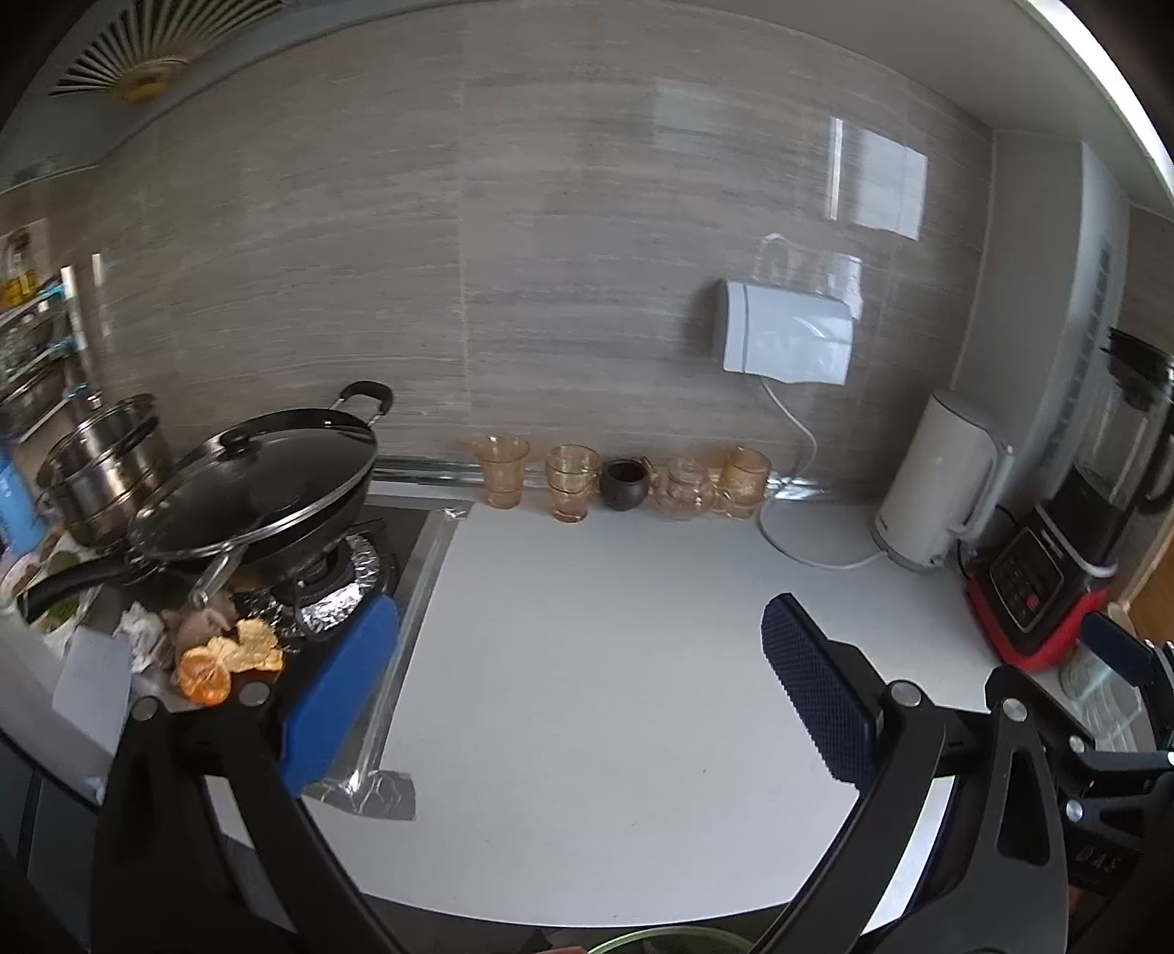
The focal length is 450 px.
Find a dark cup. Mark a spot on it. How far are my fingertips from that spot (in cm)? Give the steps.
Where the fingertips would meet: at (577, 596), depth ~ 13.1 cm
Dark cup: at (624, 485), depth ~ 62.4 cm
Forward = object depth - fingertip depth = 62.4 - 13.1 = 49.3 cm
Right of the fingertips ~ 6.4 cm
Down from the fingertips ~ -2.5 cm
Total distance = sqrt(forward**2 + right**2 + down**2) = sqrt(49.3**2 + 6.4**2 + (-2.5)**2) = 49.8 cm
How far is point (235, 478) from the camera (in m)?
0.368
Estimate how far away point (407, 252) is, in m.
0.511
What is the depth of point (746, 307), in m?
0.505
